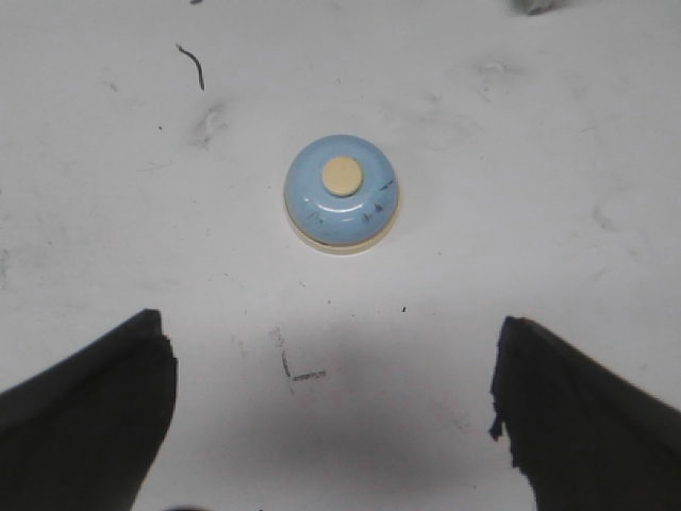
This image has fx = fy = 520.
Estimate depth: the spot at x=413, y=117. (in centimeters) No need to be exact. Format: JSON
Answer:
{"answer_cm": 31}
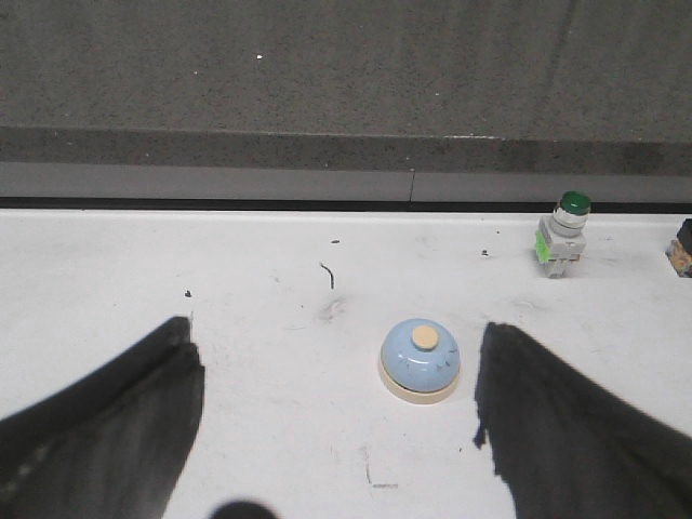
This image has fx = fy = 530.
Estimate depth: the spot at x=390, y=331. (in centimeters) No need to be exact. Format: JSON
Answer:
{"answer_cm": 41}
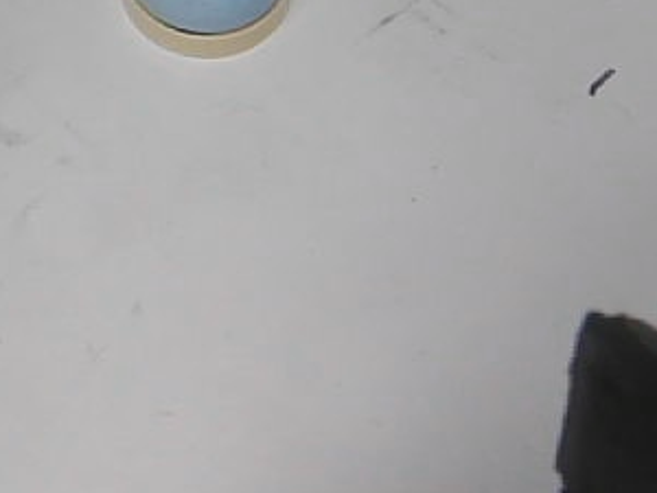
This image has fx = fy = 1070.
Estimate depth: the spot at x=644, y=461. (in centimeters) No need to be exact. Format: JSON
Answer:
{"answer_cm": 10}
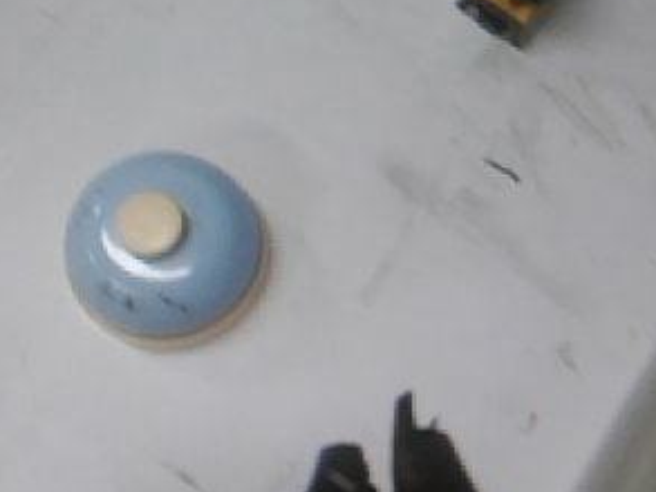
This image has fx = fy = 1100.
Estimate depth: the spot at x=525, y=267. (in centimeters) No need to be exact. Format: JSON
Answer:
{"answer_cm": 36}
